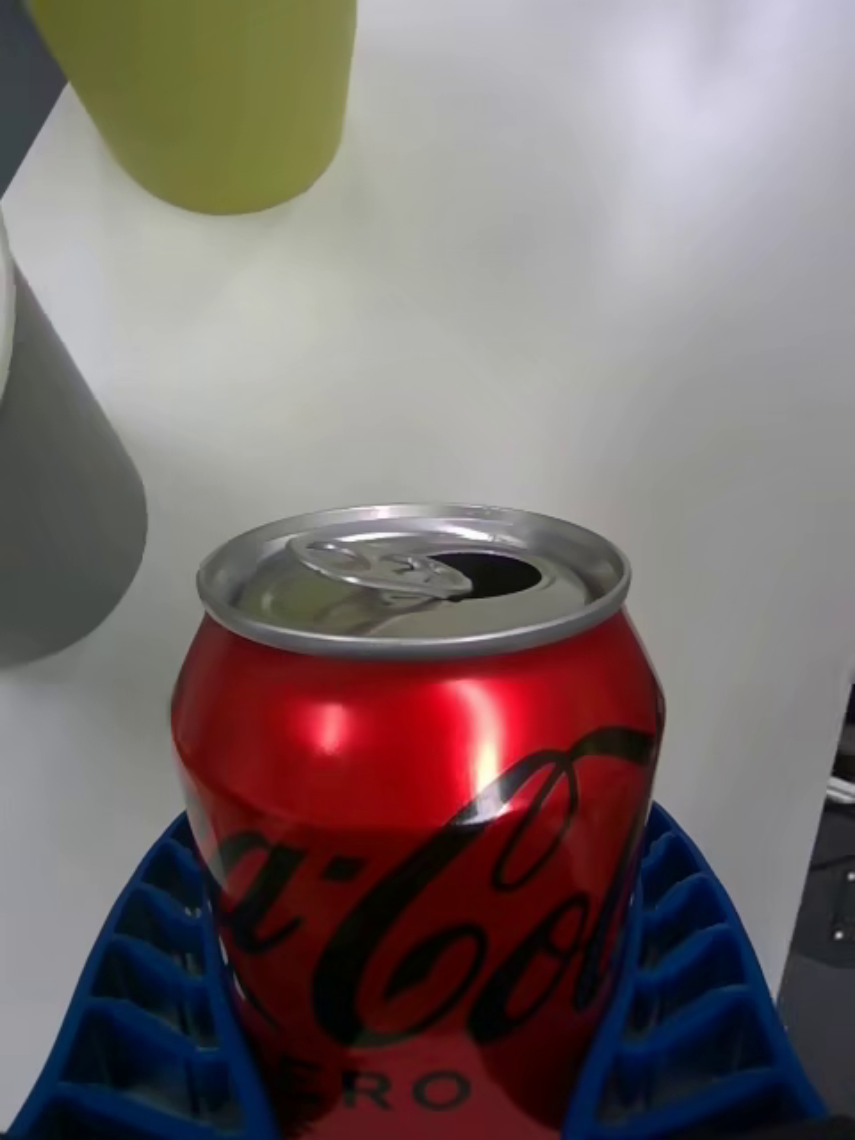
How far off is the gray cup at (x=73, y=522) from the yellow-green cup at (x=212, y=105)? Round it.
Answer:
About 23 cm.
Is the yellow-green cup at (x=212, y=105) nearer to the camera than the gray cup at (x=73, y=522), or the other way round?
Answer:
The gray cup.
